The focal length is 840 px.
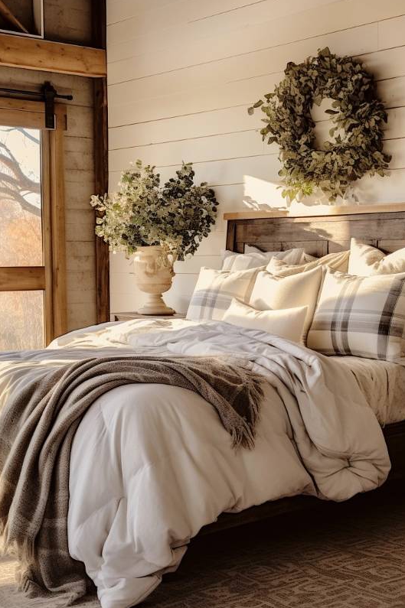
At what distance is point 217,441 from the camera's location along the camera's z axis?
2.98 m

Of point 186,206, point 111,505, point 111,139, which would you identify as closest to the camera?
point 111,505

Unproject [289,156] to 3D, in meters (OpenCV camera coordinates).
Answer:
(0.52, -0.87, 4.94)

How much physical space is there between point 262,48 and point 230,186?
0.91 meters

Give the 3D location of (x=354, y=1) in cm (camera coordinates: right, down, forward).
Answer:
(86, -171, 469)

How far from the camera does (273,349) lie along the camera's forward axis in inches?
141

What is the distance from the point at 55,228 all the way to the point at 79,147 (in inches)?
27.0

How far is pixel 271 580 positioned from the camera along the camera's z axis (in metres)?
3.05

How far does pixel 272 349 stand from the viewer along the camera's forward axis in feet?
11.7

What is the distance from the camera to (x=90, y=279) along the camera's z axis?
669 centimetres

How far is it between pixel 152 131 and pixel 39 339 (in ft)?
5.92

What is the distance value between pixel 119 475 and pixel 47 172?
4.02 meters

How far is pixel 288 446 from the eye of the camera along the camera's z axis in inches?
128

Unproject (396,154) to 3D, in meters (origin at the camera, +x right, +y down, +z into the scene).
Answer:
(1.06, -0.81, 4.54)

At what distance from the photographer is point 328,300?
4.13 metres

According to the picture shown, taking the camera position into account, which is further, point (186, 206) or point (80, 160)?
point (80, 160)

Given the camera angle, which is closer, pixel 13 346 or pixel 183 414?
pixel 183 414

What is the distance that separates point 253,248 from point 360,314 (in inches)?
53.5

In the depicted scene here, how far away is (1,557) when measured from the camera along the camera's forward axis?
331 cm

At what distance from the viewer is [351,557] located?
3.28 m

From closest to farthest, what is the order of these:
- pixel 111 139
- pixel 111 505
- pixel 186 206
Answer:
pixel 111 505, pixel 186 206, pixel 111 139

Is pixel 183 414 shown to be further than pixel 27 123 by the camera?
No

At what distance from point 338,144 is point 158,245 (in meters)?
1.49
